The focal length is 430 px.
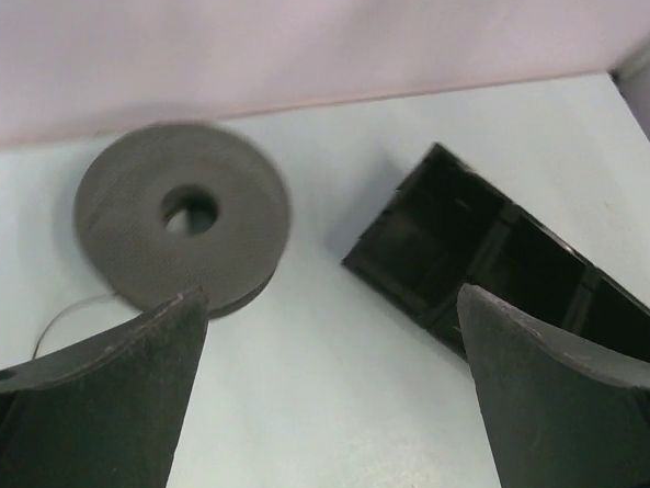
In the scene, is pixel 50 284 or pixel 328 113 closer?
pixel 50 284

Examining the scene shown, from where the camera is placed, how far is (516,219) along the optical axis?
487mm

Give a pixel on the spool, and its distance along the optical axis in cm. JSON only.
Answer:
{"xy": [181, 213], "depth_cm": 45.9}

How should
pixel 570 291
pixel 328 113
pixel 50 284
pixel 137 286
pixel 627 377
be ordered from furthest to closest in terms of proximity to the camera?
1. pixel 328 113
2. pixel 570 291
3. pixel 50 284
4. pixel 137 286
5. pixel 627 377

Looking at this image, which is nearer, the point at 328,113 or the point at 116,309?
the point at 116,309

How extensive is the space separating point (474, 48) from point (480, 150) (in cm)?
14.0

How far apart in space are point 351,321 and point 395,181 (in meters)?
0.199

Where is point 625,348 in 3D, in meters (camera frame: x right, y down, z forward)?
(0.356, 0.123, 0.492)

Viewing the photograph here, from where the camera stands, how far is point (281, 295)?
0.475 meters

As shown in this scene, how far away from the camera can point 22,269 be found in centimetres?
42.3

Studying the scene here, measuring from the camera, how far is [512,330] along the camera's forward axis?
104 millimetres

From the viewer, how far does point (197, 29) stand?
15.89 inches

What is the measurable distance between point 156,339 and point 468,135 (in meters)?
0.606

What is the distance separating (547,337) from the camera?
0.311 ft

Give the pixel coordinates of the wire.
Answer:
[67,311]

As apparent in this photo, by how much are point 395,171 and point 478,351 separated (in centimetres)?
46.4

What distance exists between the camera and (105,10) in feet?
1.172

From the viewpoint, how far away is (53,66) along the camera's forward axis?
1.281 feet

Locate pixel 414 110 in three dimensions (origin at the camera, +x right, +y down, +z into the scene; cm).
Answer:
(13.1, -19.5, 61.8)
